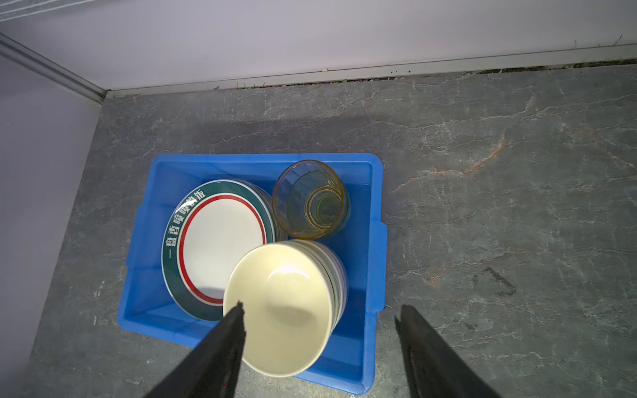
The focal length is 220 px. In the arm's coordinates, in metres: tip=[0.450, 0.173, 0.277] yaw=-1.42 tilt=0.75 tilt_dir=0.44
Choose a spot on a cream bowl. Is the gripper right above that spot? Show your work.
Cream bowl: pixel (279, 282)
Where the gripper would land: (363, 269)
Gap right in the image ≈ -0.088 m
Gap up in the image ≈ -0.007 m
Image right, in the arm's axes = (cos(yaw), sin(yaw)) = (cos(-1.42), sin(-1.42)) = (0.150, -0.989)
Image up, in the arm's axes = (-sin(yaw), cos(yaw)) = (0.989, 0.150)
Move = gap right · image right + gap up · image up = -0.088 · (0.150, -0.989) + (-0.007) · (0.989, 0.150) = (-0.020, 0.086) m
Goal = tip + move = (0.450, 0.173) + (-0.020, 0.086) = (0.430, 0.259) m
Length of the move = √((-0.020)² + 0.086²) = 0.088 m
Lined up (within 0.02 m)? 0.088 ≥ 0.02, so no
